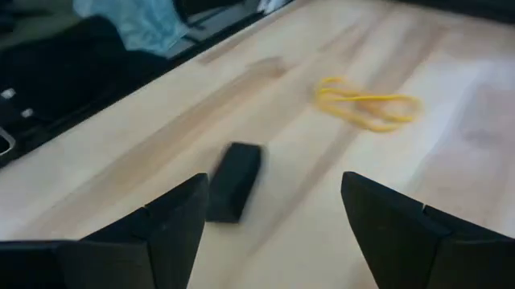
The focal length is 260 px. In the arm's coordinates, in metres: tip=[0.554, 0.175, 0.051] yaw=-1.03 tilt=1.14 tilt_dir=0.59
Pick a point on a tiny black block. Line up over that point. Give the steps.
Tiny black block: pixel (234, 182)
Going straight down, the gripper lands at: (284, 238)
Gap right in the image ~ -0.025 m
Gap up in the image ~ 0.022 m
Image right, in the arm's axes = (cos(yaw), sin(yaw)) = (cos(-1.03), sin(-1.03)) = (0.515, -0.857)
Image up, in the arm's axes = (-sin(yaw), cos(yaw)) = (0.857, 0.515)
Move = gap right * image right + gap up * image up = -0.025 * (0.515, -0.857) + 0.022 * (0.857, 0.515) = (0.006, 0.033) m
New position = tip + move = (0.554, 0.175) + (0.006, 0.033) = (0.560, 0.208) m
Length of the move = sqrt(0.006**2 + 0.033**2) = 0.034 m
Lined up already (within 0.02 m)? 0.034 >= 0.02, so no
